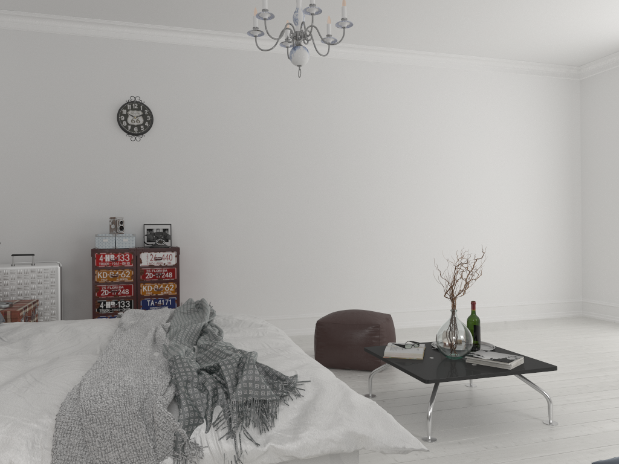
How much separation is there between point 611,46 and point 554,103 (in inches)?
34.2

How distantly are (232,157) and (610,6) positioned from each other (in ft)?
12.1

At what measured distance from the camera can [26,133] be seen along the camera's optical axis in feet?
15.8

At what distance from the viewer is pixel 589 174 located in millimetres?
6448

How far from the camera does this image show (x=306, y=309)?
5.55 meters

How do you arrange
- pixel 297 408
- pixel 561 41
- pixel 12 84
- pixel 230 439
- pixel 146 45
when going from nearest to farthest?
pixel 230 439 → pixel 297 408 → pixel 12 84 → pixel 146 45 → pixel 561 41

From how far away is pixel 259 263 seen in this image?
5412 mm

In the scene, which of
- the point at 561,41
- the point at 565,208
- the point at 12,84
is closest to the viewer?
the point at 12,84

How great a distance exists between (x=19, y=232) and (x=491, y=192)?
492cm

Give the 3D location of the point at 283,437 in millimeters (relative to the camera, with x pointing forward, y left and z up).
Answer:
(1807, 89, -692)

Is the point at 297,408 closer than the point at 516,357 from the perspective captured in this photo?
Yes

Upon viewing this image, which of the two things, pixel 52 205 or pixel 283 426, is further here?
pixel 52 205

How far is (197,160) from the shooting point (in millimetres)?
5240

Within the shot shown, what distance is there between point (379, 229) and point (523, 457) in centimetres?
346

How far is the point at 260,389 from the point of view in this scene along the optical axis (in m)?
1.81

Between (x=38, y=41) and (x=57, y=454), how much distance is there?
437cm

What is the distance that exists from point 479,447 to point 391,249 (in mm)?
3321

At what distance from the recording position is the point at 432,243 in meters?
5.98

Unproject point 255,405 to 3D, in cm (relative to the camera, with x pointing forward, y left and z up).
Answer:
(180, 18, -58)

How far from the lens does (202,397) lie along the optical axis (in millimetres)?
1803

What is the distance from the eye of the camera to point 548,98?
21.1 feet

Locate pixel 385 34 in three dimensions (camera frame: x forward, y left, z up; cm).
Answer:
(534, -76, 197)

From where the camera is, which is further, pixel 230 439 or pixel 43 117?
pixel 43 117
